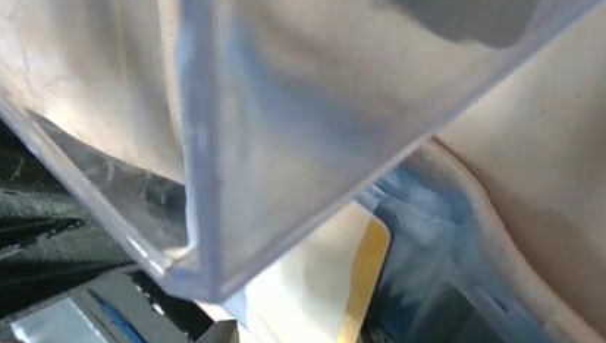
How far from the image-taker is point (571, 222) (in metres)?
0.094

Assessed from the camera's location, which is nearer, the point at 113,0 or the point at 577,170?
the point at 577,170

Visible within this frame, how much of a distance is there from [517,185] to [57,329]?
0.515 m

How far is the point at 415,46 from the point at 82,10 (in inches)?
4.77

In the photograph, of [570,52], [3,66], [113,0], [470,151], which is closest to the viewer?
[570,52]

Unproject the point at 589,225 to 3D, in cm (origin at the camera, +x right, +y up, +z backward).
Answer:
(4.2, -0.8, -9.2)

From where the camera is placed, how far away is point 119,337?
35.7cm

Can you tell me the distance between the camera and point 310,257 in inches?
5.60

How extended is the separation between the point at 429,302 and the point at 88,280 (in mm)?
100

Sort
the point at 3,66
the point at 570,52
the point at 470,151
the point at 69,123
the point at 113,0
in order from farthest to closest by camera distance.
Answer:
the point at 3,66, the point at 69,123, the point at 113,0, the point at 470,151, the point at 570,52

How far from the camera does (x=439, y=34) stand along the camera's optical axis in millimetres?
95

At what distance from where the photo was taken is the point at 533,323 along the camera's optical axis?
0.328 feet

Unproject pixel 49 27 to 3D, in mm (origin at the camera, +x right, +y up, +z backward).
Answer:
(-82, 46, -213)

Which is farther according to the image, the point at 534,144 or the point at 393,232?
the point at 393,232

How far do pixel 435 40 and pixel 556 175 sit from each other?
0.027m

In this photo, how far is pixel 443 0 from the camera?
9.2 centimetres

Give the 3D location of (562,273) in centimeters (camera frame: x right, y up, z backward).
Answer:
(4.2, -1.6, -10.0)

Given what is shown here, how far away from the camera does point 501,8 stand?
0.279 feet

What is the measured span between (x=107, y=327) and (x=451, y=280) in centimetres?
30.5

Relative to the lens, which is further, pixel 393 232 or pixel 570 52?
pixel 393 232

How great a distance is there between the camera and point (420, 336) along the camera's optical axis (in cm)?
12.3

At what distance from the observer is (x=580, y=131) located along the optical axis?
0.284 ft

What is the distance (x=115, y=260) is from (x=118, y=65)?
0.186 feet
